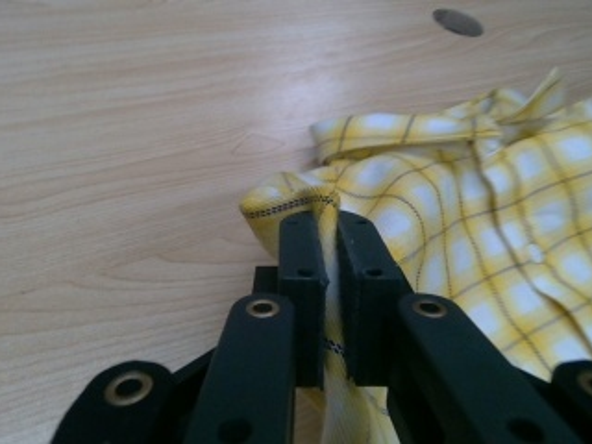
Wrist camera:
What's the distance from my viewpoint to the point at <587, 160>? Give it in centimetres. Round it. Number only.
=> 22
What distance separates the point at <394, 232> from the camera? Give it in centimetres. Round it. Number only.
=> 17
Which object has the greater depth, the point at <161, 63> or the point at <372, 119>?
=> point at <161, 63>
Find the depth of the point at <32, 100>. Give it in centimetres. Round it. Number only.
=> 21
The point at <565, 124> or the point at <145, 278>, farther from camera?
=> point at <565, 124>
